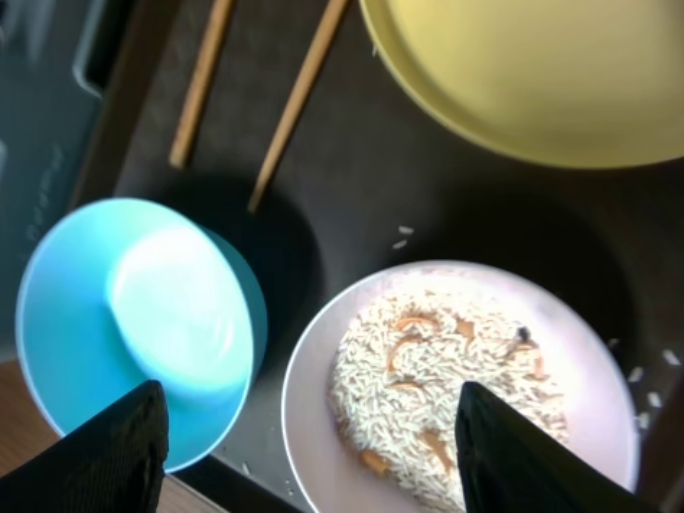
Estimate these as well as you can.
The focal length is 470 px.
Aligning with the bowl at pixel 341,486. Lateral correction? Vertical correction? right by 0.015 m, down by 0.102 m
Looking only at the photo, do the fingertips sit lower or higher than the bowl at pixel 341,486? higher
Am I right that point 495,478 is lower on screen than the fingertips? yes
